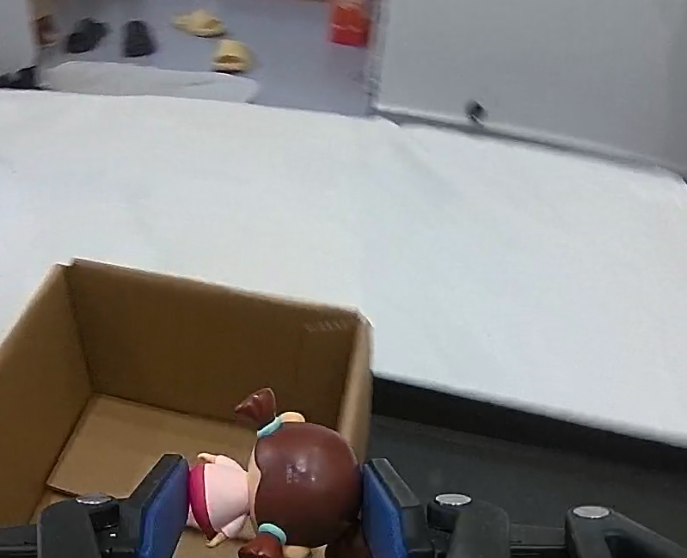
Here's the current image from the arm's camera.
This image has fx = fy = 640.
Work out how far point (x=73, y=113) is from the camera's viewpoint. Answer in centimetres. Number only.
62.9
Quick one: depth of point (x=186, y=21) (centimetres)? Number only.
215.4
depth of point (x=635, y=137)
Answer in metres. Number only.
1.555
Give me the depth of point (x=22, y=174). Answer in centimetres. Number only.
52.8
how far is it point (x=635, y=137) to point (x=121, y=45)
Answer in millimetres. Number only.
1664
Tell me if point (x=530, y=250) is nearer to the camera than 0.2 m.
No
